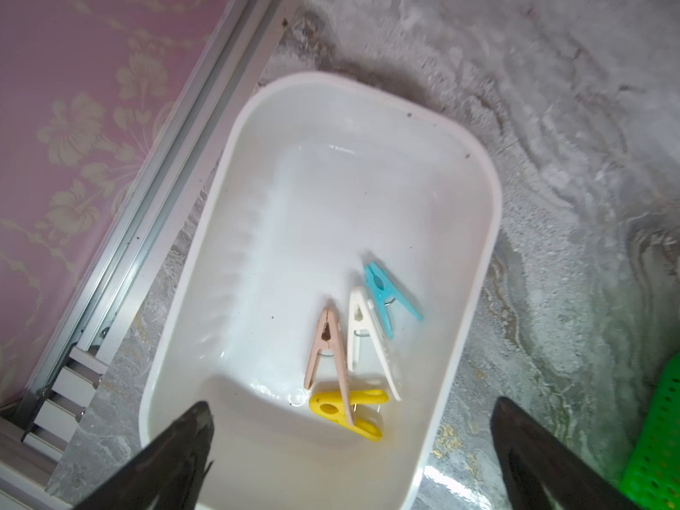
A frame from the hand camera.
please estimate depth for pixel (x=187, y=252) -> 234 millimetres.
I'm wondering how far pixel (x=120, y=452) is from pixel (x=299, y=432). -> 146 millimetres.
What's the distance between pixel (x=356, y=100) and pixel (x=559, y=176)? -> 180 millimetres.
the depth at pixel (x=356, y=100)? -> 173 millimetres.
